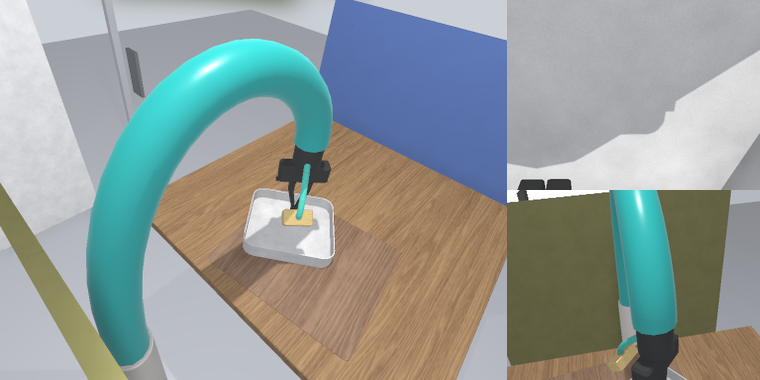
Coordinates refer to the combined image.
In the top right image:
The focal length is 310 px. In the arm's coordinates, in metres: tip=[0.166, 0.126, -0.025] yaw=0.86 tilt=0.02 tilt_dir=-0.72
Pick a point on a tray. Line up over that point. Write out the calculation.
Tray: at (598, 91)
Where the gripper would land: (563, 89)
Gap right in the picture: about 0.019 m
Gap up in the picture: about -0.002 m
Picture right, in the arm's axes = (cos(yaw), sin(yaw)) = (cos(0.86), sin(0.86)) = (0.652, 0.758)
Picture up, in the arm's axes = (-sin(yaw), cos(yaw)) = (-0.758, 0.652)
Move = gap right * picture right + gap up * picture up = 0.019 * (0.652, 0.758) + (-0.002) * (-0.758, 0.652) = (0.014, 0.013) m
Target = tip + move = (0.166, 0.126) + (0.014, 0.013) = (0.180, 0.139) m
Distance to move = sqrt(0.014^2 + 0.013^2) = 0.019 m
Lined up to begin with (within 0.02 m)? 0.019 < 0.02, so yes
